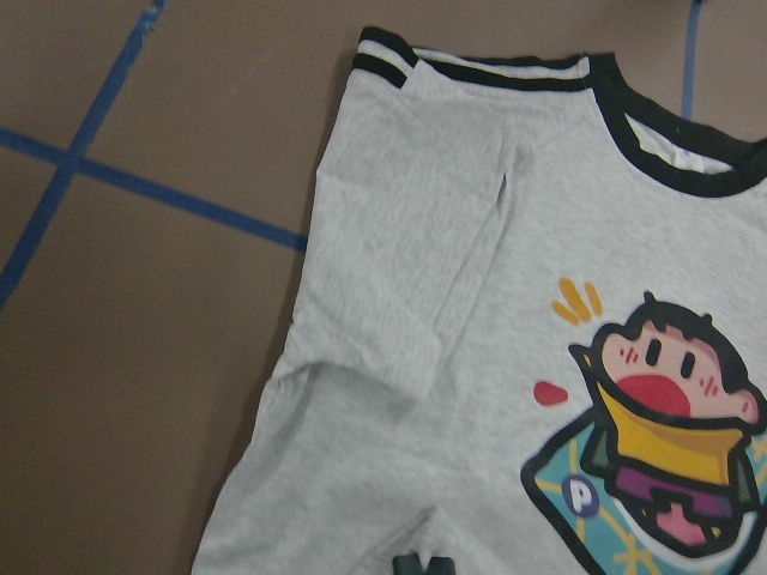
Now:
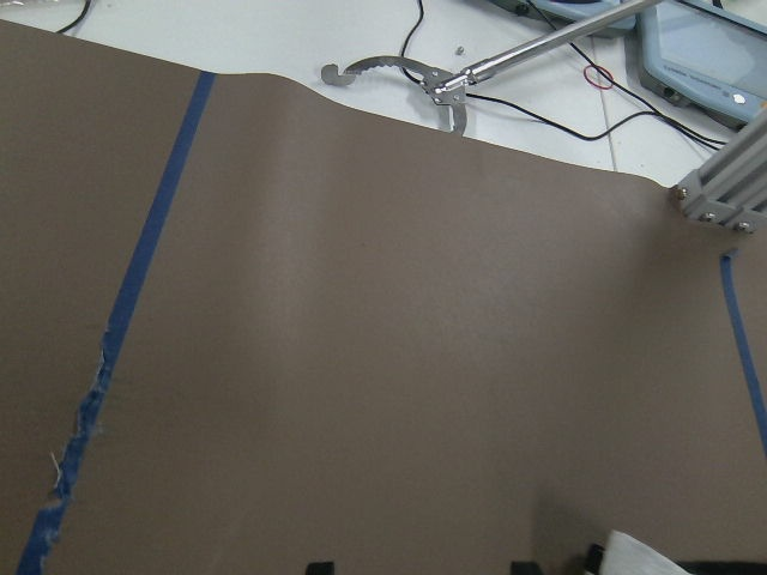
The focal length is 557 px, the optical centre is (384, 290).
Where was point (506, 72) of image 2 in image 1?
out of view
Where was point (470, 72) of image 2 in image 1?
out of view
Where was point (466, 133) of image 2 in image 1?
out of view
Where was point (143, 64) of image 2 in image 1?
out of view
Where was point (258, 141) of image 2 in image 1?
out of view
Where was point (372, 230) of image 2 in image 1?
out of view
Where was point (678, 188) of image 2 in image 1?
out of view
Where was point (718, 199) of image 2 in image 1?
out of view
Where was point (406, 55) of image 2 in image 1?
out of view
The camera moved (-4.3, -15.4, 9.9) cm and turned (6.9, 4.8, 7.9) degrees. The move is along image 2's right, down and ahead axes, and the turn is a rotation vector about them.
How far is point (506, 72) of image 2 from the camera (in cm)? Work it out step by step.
Same point in image 1: out of view, so can't triangulate
Depth by eye ≈ 64.4 cm
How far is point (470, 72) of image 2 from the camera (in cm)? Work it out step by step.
Same point in image 1: out of view, so can't triangulate
Depth by eye ≈ 57.8 cm
